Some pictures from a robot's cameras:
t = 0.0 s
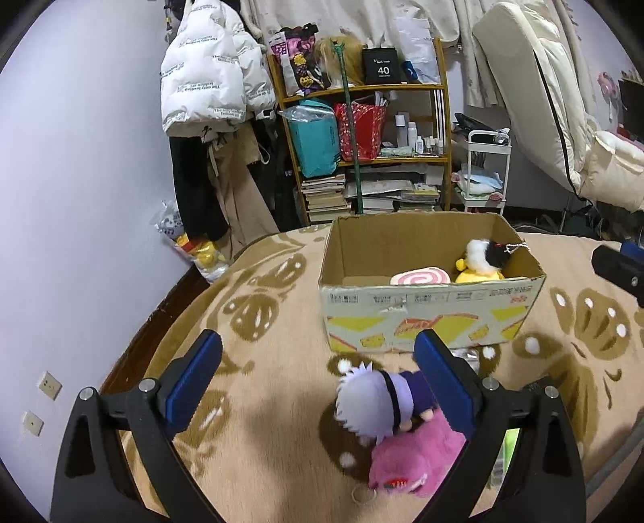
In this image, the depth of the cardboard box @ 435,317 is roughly twenty-three centimetres.
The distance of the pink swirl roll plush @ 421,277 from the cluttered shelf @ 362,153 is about eighty-two centimetres.
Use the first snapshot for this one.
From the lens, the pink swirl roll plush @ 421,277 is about twenty-nine centimetres away.
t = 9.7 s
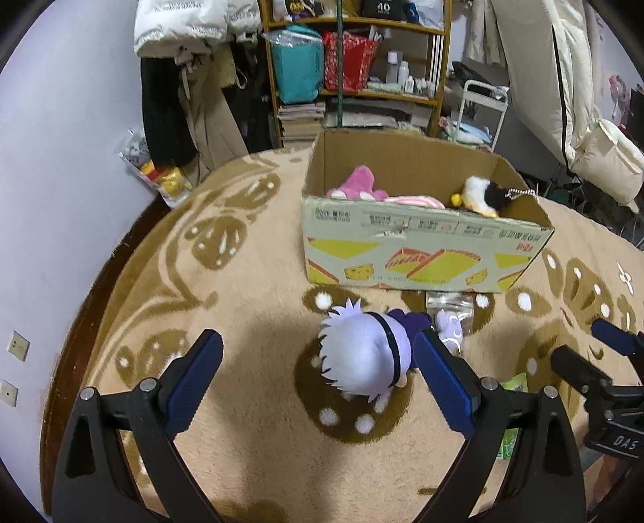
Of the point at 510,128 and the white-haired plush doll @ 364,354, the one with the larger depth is the point at 510,128.
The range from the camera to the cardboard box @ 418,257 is twenty-one centimetres.
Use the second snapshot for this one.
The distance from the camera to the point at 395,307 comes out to twenty-five centimetres.
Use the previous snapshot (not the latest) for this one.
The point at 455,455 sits fourteen centimetres from the camera.
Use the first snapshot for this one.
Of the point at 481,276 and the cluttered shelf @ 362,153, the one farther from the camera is the cluttered shelf @ 362,153.
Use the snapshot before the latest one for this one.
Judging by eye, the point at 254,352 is thirty-two centimetres from the camera.
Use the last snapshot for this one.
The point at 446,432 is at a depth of seventeen centimetres.
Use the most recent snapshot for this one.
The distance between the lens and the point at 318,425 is eighteen centimetres.
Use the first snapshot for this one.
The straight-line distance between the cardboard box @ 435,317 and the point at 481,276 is eleven centimetres.
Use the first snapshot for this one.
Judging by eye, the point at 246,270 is fifty centimetres from the camera.
